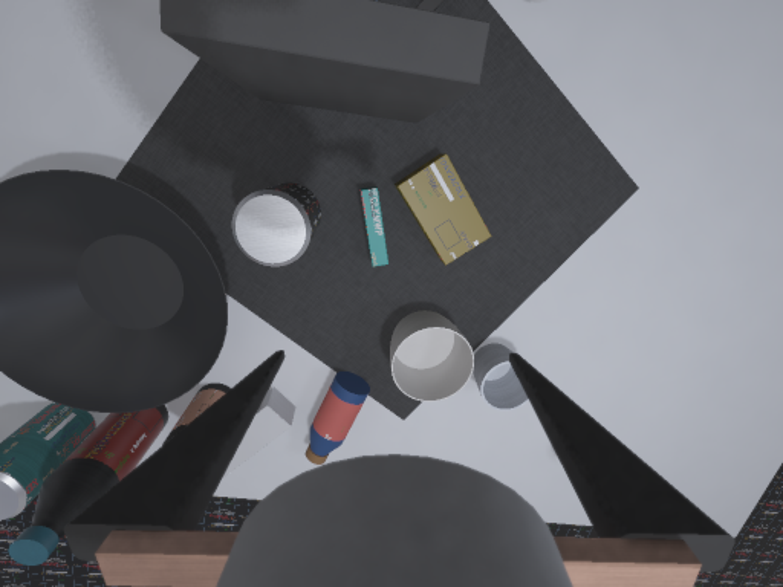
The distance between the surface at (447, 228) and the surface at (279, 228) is 18.7 centimetres.
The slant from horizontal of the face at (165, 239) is 41 degrees.
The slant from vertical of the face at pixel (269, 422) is 89 degrees.
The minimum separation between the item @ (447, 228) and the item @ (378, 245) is 2.0 centimetres.
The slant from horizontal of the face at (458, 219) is 0 degrees.
